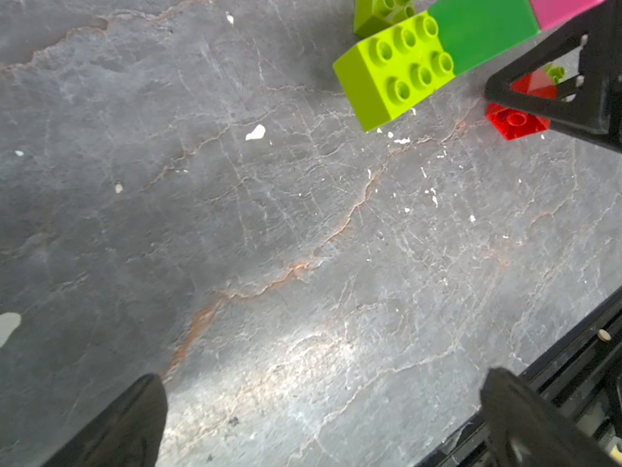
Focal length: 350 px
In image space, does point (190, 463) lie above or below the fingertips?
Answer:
Point (190, 463) appears below the fingertips in the image.
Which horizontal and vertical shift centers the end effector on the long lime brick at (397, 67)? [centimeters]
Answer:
Slide 3.2 centimeters to the right and 6.7 centimeters up.
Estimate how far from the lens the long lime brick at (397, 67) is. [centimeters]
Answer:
About 14.5 centimeters.
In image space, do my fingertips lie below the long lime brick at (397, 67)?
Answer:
Yes.
